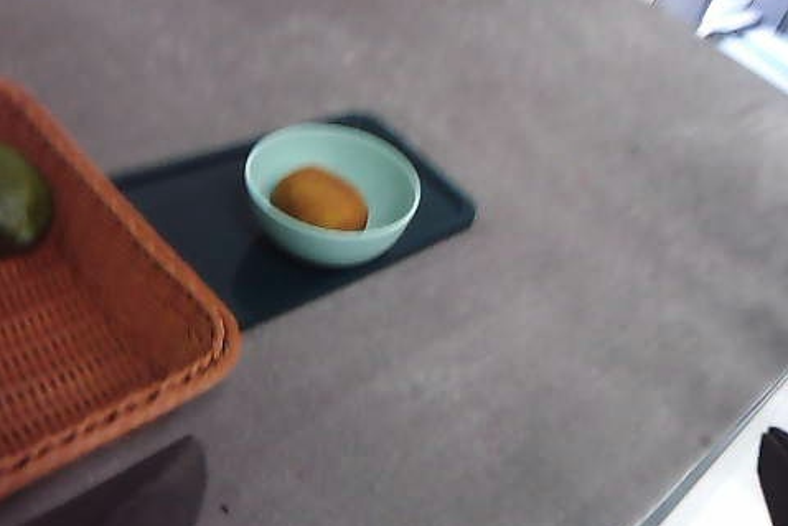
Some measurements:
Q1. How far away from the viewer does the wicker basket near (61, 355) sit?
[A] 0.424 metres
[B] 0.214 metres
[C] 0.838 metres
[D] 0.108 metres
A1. A

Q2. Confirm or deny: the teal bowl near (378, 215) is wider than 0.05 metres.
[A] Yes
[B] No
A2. A

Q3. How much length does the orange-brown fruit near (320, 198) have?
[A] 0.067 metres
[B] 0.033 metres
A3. A

